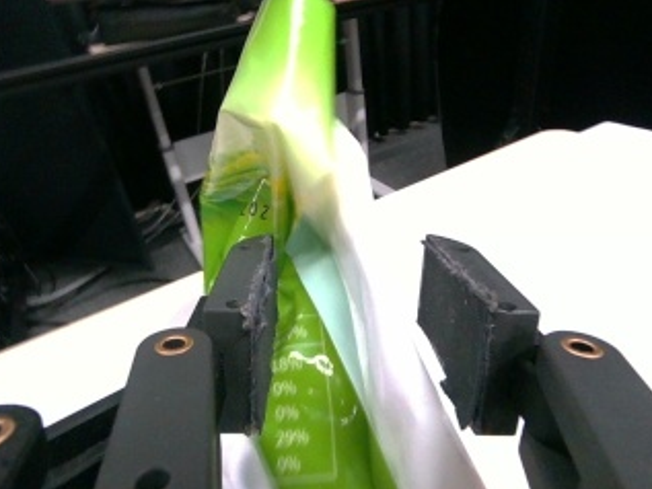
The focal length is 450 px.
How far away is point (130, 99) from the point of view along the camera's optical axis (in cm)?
167.4

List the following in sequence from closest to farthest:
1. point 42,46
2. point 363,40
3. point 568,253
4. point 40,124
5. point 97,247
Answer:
point 568,253
point 42,46
point 40,124
point 97,247
point 363,40

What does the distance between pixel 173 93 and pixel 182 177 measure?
0.329 meters

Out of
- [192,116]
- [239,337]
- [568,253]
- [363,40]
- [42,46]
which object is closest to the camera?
[239,337]

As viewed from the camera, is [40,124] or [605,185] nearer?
[605,185]

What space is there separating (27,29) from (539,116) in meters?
1.432

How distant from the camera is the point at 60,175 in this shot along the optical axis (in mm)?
1246

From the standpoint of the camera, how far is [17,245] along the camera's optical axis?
1.465 m

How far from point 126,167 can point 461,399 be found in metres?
1.919

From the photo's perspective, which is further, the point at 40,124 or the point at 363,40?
the point at 363,40

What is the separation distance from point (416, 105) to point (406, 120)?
0.090 meters

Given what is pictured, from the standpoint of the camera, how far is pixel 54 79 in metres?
0.791

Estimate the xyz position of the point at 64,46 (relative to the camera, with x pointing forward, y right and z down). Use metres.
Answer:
(1.013, -0.610, -0.463)

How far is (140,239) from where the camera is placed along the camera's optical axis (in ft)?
4.273

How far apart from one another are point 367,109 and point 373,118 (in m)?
0.060

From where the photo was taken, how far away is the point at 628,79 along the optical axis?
1218mm

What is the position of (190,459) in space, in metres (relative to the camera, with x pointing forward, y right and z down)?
(0.047, -0.015, 0.023)

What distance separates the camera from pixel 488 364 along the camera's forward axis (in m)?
0.077

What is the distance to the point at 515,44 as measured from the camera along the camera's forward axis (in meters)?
1.360

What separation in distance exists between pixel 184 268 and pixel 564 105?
1.361 metres

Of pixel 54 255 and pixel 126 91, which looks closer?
pixel 54 255

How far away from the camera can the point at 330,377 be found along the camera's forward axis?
0.317 ft

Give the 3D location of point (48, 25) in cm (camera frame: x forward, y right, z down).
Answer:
(98.7, -63.3, -49.9)
